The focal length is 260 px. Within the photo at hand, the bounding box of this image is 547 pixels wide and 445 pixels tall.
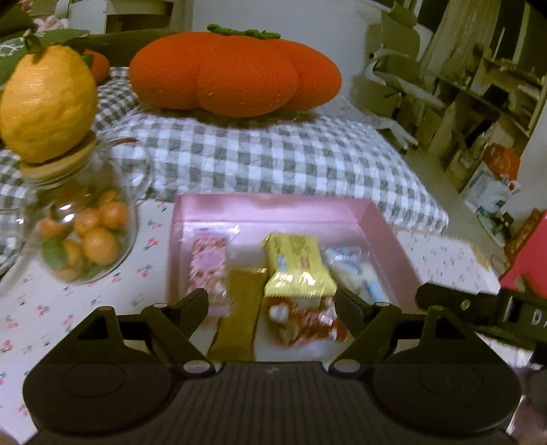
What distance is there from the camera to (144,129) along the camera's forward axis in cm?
29.3

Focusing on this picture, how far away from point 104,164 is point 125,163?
6.6 cm

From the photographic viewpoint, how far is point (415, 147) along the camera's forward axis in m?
1.75

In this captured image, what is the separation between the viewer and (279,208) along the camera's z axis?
311 millimetres

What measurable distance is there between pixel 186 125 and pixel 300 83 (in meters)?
0.17

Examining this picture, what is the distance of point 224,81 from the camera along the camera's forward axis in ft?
0.87

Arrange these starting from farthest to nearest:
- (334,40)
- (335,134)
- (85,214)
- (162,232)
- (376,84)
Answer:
1. (376,84)
2. (334,40)
3. (335,134)
4. (162,232)
5. (85,214)

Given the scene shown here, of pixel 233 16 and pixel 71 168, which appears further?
pixel 233 16

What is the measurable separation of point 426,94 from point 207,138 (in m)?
1.75

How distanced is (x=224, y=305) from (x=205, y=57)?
29.1 cm

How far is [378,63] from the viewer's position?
139.9cm

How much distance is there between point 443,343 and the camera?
0.197 feet

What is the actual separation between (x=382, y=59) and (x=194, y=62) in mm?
1734

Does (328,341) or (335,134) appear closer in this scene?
(328,341)

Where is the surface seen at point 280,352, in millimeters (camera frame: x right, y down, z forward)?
(9, 106, 209)

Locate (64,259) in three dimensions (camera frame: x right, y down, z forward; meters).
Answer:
(-0.197, 0.026, 0.183)

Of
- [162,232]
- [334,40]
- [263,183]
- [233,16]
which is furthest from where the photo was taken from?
[334,40]

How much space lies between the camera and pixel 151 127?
29.8cm

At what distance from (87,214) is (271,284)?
197mm

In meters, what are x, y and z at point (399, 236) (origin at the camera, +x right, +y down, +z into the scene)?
(0.202, 0.006, 0.365)

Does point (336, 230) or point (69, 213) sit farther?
point (336, 230)

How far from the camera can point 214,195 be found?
0.28 m

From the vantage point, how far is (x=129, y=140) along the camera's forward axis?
0.918 ft
